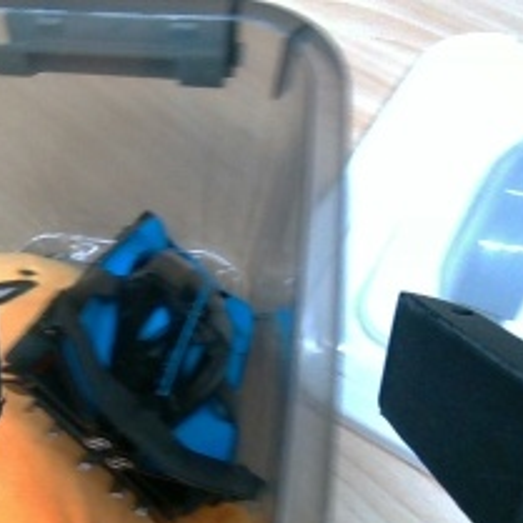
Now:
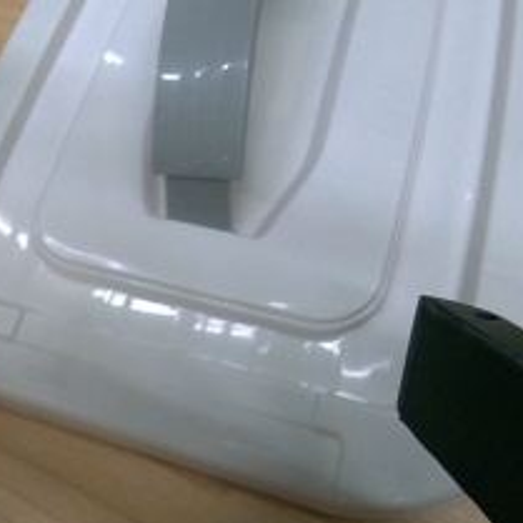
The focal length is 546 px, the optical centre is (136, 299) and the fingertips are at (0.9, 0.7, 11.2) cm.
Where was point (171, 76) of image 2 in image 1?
[483, 242]
